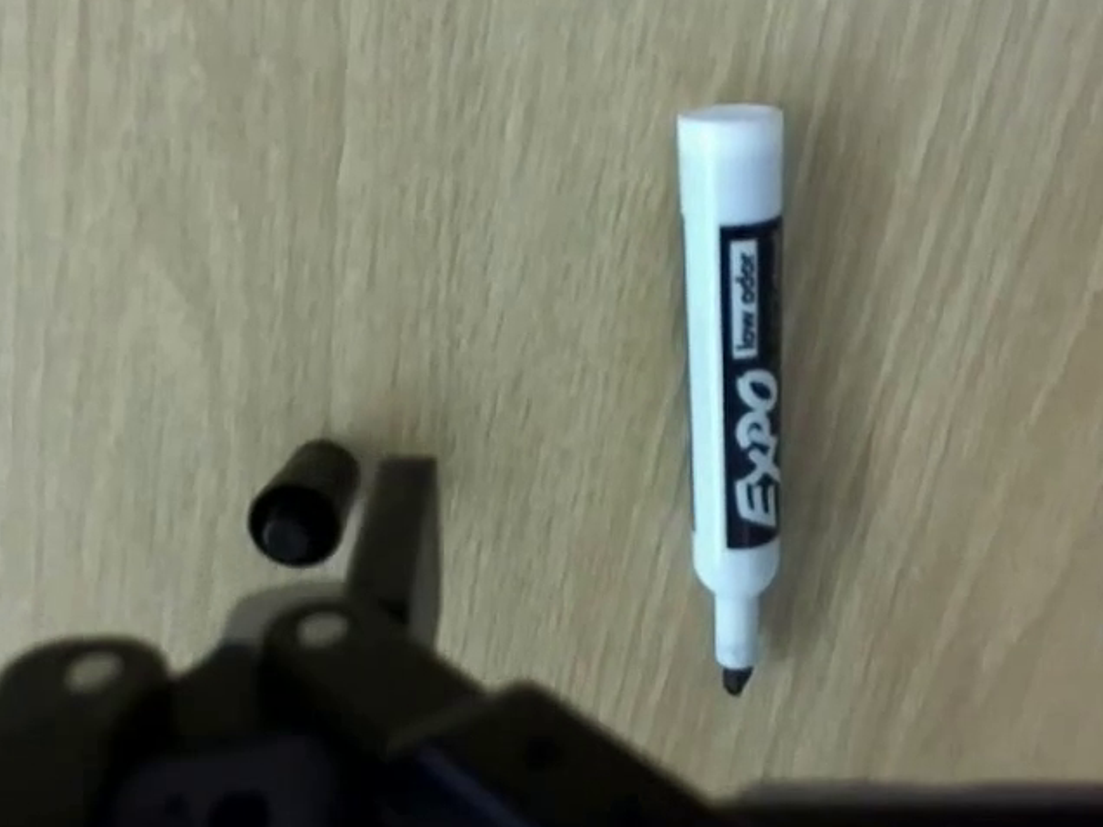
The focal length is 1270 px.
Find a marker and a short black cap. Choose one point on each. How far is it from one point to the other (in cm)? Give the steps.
Marker: pixel (730, 132), depth ≈ 21.7 cm
Short black cap: pixel (299, 510), depth ≈ 24.2 cm
Gap in the image plane ≈ 10.3 cm
Depth gap = 24.2 - 21.7 = 2.5 cm
Distance = √(gap in the image plane² + depth gap²) = √(10.3² + 2.5²) = 10.6 cm
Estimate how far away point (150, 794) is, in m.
0.104
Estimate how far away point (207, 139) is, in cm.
24.2
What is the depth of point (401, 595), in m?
0.126
